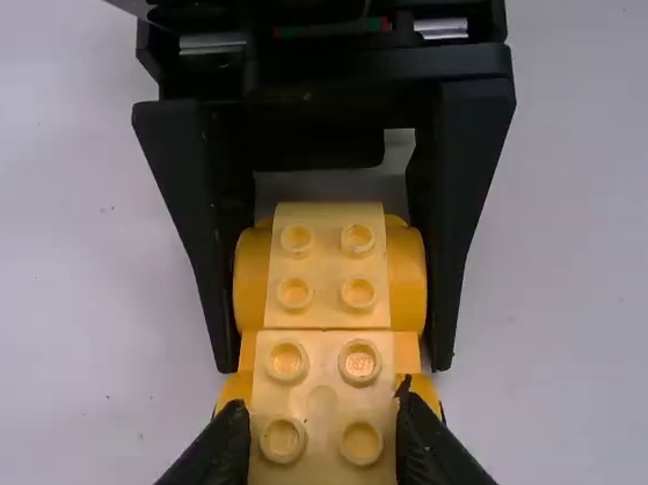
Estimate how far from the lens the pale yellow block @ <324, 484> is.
92 millimeters
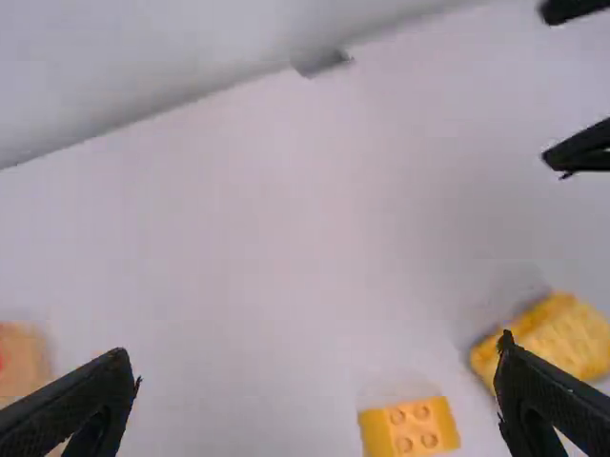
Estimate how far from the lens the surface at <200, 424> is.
259 millimeters
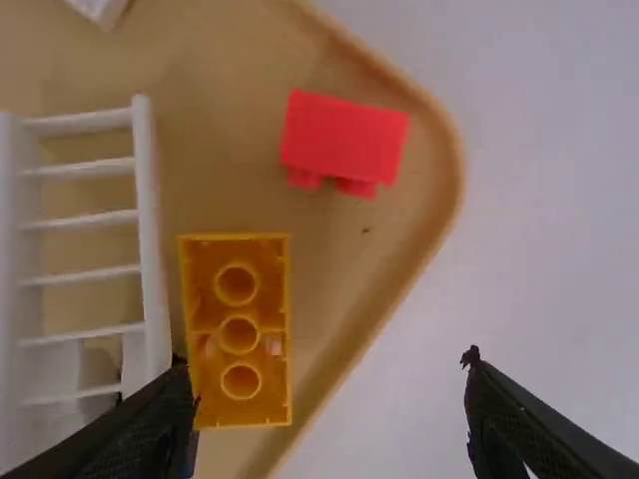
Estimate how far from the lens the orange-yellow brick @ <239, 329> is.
124 millimeters
